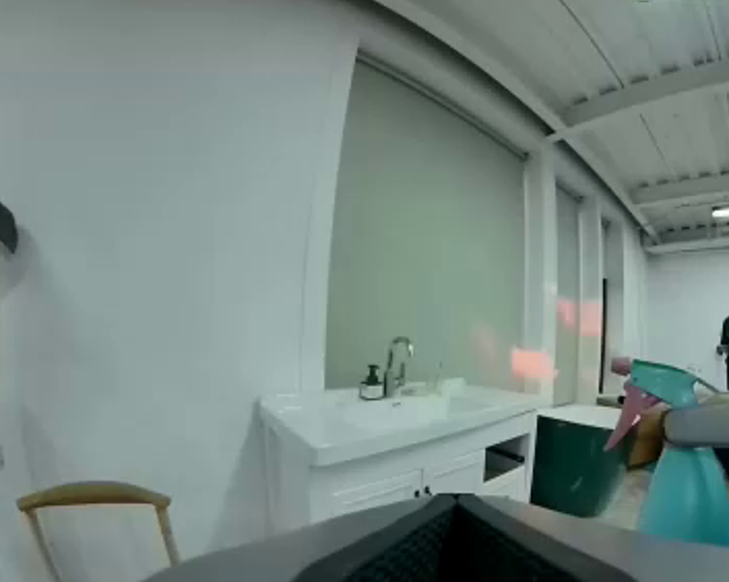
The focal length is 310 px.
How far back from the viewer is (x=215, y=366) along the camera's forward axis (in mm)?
1052

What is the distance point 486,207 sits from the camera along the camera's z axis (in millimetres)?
2042

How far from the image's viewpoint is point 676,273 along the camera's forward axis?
3107 mm

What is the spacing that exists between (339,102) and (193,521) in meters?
1.78

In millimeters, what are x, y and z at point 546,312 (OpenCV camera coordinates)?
(1317, 135, 2015)

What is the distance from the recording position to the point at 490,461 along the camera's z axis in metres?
1.16

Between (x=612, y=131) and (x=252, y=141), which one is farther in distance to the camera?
(x=612, y=131)

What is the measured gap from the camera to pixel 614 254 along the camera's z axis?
9.876 feet

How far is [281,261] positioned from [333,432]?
673 millimetres

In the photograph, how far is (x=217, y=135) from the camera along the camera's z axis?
114.0cm

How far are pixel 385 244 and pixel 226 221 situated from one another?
75.6cm

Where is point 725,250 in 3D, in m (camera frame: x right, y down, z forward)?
(4.852, -0.805, 2.512)

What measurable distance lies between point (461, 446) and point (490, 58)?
7.091 ft

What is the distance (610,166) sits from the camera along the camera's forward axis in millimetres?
2532

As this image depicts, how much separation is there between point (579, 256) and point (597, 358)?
1.05 m

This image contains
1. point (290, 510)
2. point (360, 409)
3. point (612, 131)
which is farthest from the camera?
point (612, 131)

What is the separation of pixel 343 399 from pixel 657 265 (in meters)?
4.98

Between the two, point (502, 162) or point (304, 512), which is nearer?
point (304, 512)

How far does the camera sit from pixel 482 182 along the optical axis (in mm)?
2049

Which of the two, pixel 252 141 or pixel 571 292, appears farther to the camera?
pixel 571 292

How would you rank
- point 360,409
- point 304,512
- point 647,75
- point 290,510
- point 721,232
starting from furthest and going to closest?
point 721,232
point 647,75
point 360,409
point 290,510
point 304,512

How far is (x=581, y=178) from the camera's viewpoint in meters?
2.50

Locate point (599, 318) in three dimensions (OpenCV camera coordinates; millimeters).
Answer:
(2211, 214, 2399)
